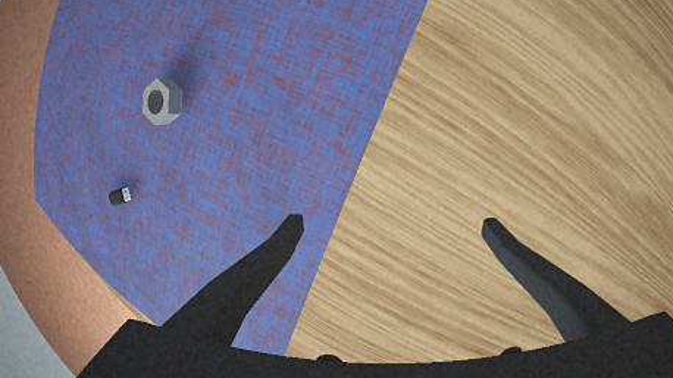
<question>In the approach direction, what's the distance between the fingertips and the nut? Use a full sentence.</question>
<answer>Along where the gripper points, the separation between its tips and the nut is 88 mm.</answer>
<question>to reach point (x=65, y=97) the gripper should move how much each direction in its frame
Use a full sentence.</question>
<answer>The arm brings its fingertips to point (x=65, y=97) by translating the gripper 385 mm left, 79 mm up and 117 mm forward.</answer>
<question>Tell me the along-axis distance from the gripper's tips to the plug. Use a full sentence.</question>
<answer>The gripper's remaining advance to be level with the plug is 84 mm.</answer>
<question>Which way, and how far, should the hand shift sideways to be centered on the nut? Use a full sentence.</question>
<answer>The lateral offset of the nut from the gripper fingertips is 190 mm left.</answer>
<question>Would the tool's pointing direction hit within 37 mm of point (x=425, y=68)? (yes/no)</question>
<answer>no</answer>
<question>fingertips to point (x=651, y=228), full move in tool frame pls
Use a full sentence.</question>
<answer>The displacement from the fingertips to point (x=651, y=228) in the end-effector frame is 226 mm right, 39 mm down and 40 mm forward.</answer>
